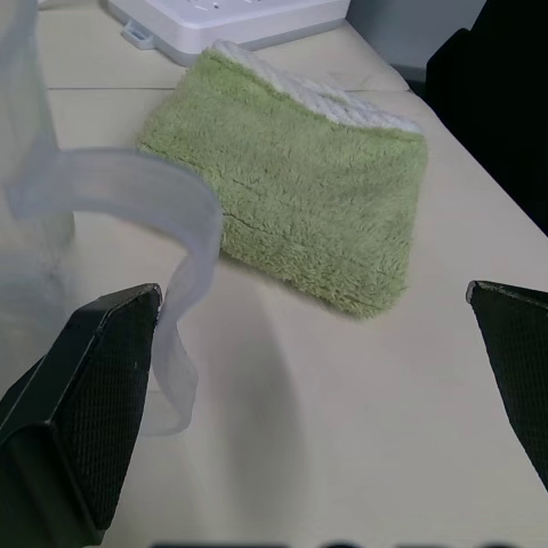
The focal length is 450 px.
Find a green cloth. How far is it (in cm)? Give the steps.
Position in the image: (317, 193)
Endpoints: (145, 126), (410, 234)
Apparent size = √((410 − 145)² + (234 − 126)²) = 286 px
True size ≈ 13.0 cm
Distance = focal length × true size / apparent size = 450 × 13.0 / 286 = 20.5 cm
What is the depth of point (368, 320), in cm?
18.1
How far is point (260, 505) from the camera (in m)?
0.130
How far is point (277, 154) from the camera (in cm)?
20.2
